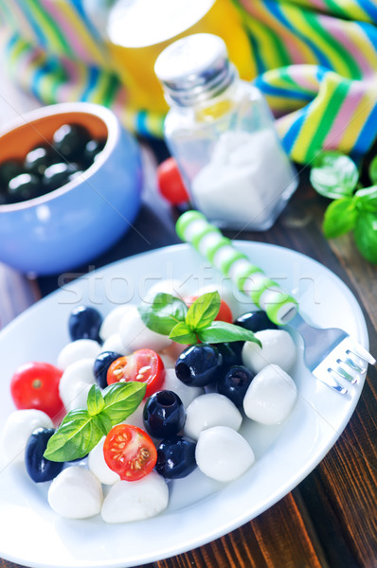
Prompt: To grasp the metal fork at pixel (332,354), what opening width is needed? Don't use digits.
Response: Two centimetres

Prompt: Which one's longer overall, the glass salt shaker at pixel (223,137) or the mozzarella ball at pixel (135,499)?
Response: The glass salt shaker

Prompt: Do you know how wide the glass salt shaker at pixel (223,137) is? Don't use digits.
Response: Five centimetres

Prompt: how far away is the mozzarella ball at pixel (135,499) from the glass salt shaker at pixel (223,137)
Don't use digits.
Response: Nineteen centimetres

Prompt: How wide must the gripper open to fit around the salt shaker metal lid? Don't use digits.
Response: Three centimetres

Prompt: How long is the green basil sprig at pixel (191,320) at its longest point? Don't use digits.
Response: Five centimetres

Prompt: Checking: how far is the mozzarella ball at pixel (135,499) from my camera right now? Don't use digits.
Response: Thirty-eight centimetres

Prompt: Work out how far the salt shaker metal lid is from the camera's viewpoint. Don't use digits.
Response: Forty-six centimetres

